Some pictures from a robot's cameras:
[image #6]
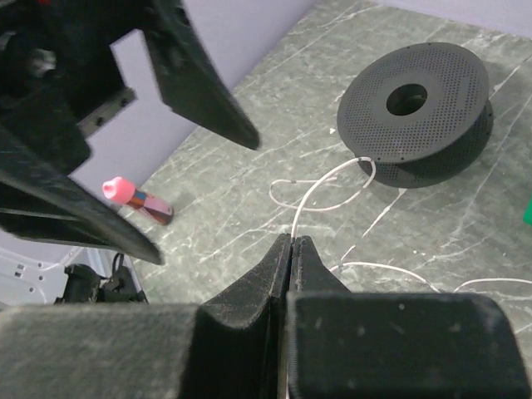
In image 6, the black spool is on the right.
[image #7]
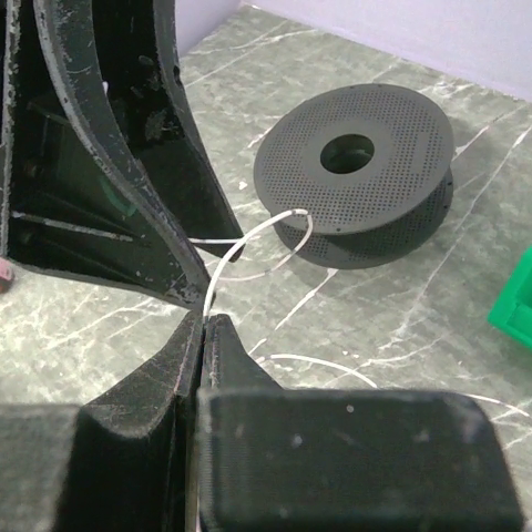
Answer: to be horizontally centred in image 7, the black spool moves left.
